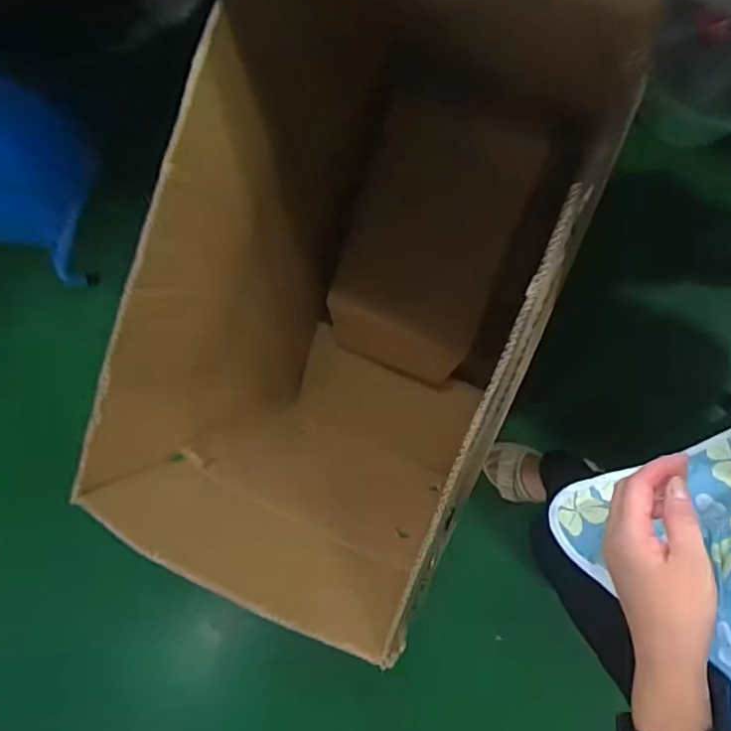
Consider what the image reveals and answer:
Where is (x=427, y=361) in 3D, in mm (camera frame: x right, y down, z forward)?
(106, -10, 938)

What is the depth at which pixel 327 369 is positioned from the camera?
1046mm

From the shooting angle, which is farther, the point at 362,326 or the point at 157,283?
the point at 362,326

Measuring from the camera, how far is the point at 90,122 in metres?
1.286

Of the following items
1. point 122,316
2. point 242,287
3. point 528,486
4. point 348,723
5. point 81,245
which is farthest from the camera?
point 348,723

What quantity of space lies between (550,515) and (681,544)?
0.634ft

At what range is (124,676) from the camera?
1.364 metres

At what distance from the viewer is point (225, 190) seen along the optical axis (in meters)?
0.624

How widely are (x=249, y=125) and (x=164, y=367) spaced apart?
271mm

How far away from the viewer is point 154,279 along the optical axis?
0.564 meters

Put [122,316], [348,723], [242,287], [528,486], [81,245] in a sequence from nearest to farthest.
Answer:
[122,316] < [242,287] < [528,486] < [81,245] < [348,723]

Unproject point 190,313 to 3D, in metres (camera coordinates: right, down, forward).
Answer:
(-0.189, -0.060, 0.652)

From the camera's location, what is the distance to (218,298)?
69.9 centimetres

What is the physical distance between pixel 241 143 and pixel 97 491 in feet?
1.242

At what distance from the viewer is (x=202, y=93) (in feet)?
1.673

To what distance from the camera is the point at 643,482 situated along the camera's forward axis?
357mm

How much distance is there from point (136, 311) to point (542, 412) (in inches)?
26.92

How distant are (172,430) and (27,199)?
0.537 meters

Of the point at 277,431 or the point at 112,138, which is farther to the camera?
the point at 112,138

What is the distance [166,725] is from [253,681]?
0.274 meters

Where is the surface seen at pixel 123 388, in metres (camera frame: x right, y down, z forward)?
(-0.227, 0.020, 0.579)

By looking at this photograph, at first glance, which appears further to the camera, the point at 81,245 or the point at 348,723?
the point at 348,723

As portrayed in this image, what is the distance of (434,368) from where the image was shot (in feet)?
3.055
